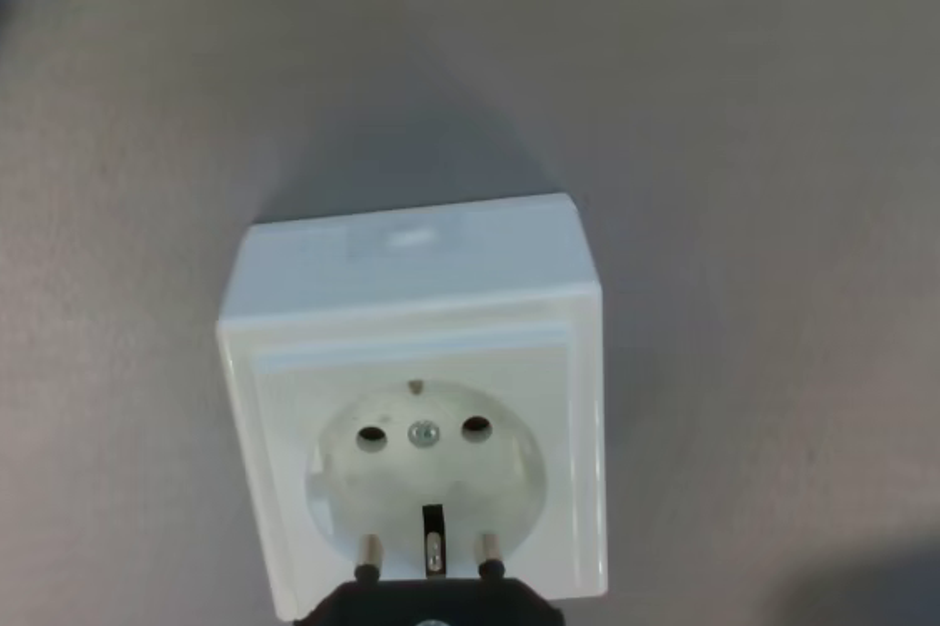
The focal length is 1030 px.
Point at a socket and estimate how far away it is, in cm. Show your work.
Position in the image: (411, 351)
Endpoints: (236, 425), (602, 392)
Apparent span = √((602 - 236)² + (425 - 392)²) = 367 px
Physical span ≈ 5.8 cm
Depth = focal length · physical span / apparent span = 1030 · 5.8 / 367 = 16.3 cm
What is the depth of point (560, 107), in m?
0.186
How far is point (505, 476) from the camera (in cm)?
18.0
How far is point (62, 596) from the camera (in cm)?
24.3
